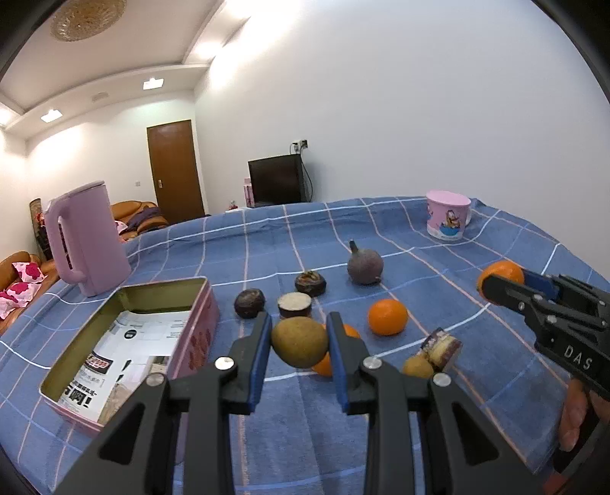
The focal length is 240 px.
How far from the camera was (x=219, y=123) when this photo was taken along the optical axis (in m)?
2.773

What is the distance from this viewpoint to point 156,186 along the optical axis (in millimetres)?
3526

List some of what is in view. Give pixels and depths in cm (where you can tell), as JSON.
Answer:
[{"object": "open pink tin", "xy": [194, 327], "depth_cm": 18.8}, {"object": "pink kettle", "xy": [88, 237]}, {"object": "brown-green kiwi", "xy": [299, 341], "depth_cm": 10.1}, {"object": "small kiwi", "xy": [417, 367], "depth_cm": 14.3}]

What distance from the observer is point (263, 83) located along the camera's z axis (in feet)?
5.758

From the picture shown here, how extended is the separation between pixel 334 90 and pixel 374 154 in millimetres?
550

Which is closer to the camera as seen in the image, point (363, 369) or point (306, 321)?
point (363, 369)

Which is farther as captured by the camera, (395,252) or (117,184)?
(117,184)

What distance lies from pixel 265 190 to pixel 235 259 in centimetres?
176.7

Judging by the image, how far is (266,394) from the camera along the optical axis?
16.0 cm

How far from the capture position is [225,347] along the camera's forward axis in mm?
214

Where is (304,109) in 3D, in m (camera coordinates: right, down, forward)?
(0.048, -1.161, 1.516)

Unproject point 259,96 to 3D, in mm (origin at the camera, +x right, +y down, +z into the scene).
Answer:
(-388, -1627, 1880)

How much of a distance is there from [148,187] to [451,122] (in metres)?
4.381

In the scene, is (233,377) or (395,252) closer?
(233,377)

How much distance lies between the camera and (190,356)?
0.168 m

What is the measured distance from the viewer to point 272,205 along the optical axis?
2.036m

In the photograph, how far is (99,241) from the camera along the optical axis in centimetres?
33.1

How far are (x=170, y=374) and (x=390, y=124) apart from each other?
54.51 inches
